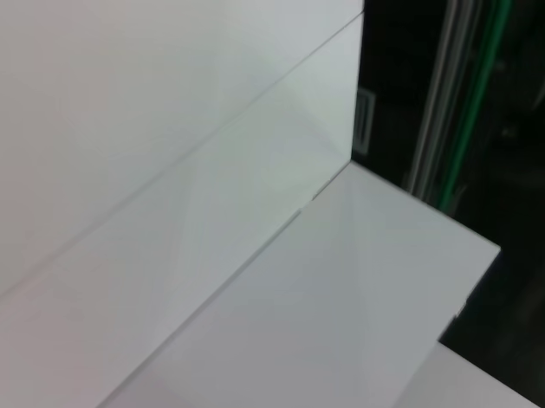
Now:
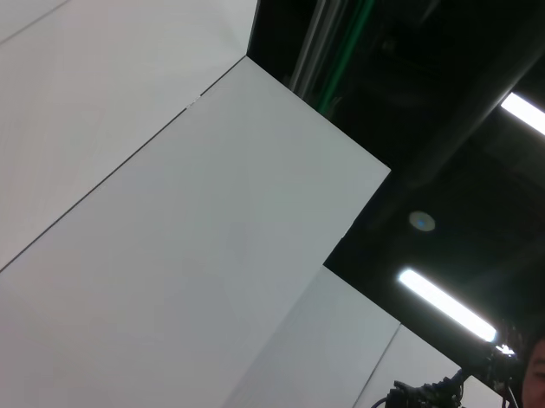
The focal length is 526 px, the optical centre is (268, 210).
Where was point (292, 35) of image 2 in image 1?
[406, 136]
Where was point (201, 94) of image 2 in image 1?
[312, 199]
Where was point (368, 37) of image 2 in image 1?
[483, 128]
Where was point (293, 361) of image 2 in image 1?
out of view
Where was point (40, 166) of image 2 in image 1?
[185, 267]
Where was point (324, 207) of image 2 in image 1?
[434, 290]
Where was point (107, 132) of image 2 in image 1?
[235, 236]
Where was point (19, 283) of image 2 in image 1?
[171, 366]
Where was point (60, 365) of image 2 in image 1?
out of view
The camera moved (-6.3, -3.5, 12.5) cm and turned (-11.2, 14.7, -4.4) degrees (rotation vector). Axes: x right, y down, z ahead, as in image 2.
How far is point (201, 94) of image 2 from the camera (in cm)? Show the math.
Same point in image 1: (312, 199)
Lens distortion: small
Without the rotation = (312, 199) rotated by (11.2, -14.7, 4.4) degrees = (180, 91)
Parallax in x = 180 - 201 = -21 px
Pixels from centre = 180 - 268 = -88 px
Depth = (focal length × move right - pixels from centre × move ahead) / parallax = (526 × (-6.3) - (-88) × 12.5) / (-21) = (-3313.8 - (-1100)) / (-21) = -2213.8 / (-21) = 105.4 cm
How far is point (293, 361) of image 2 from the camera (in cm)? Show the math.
Same point in image 1: out of view, so can't triangulate
Depth by eye ≈ 147.6 cm
